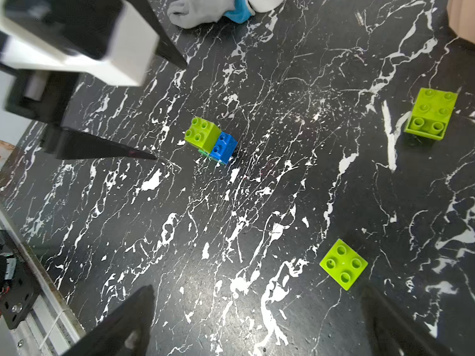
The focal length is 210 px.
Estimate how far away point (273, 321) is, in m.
0.227
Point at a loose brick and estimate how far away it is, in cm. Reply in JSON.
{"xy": [344, 264], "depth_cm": 20.1}
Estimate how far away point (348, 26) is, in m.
0.295
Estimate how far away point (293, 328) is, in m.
0.219
